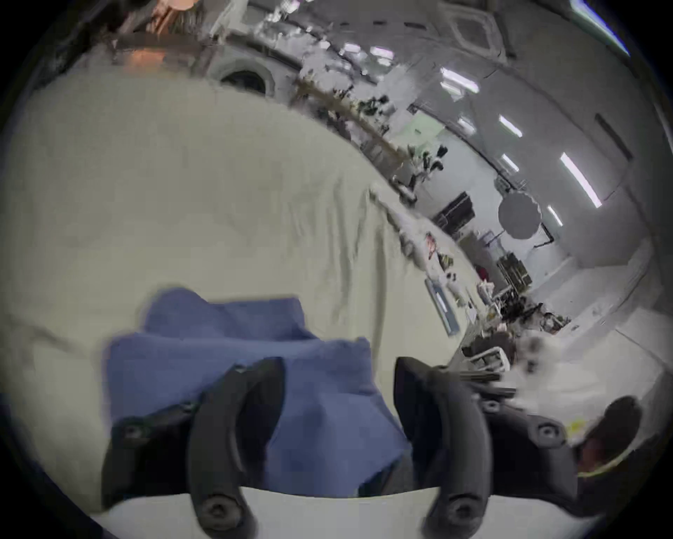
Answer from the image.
1. dist the spot at pixel (x=182, y=198) to the spot at pixel (x=376, y=104), in inches? A rough figure will do. Spell it out.
one hundred eighty-five inches
2. Answer this for the image: the spot at pixel (x=325, y=210) closer to the camera than the spot at pixel (x=421, y=141)? (yes/no)
yes
3. Could you estimate how far the spot at pixel (x=188, y=217) is from the camera, in inches? A rough figure will do. Spell it out.
seven inches
4. Judging by depth only, is the spot at pixel (x=323, y=326) nearer to the viewer than the spot at pixel (x=376, y=104)? (yes/no)
yes
5. Which has the larger depth value, the spot at pixel (x=441, y=252) or the spot at pixel (x=182, y=198)?
the spot at pixel (x=441, y=252)
6. The spot at pixel (x=188, y=217) to the spot at pixel (x=323, y=326), how far, in inches? A rough figure will do. Spell it out.
eight inches
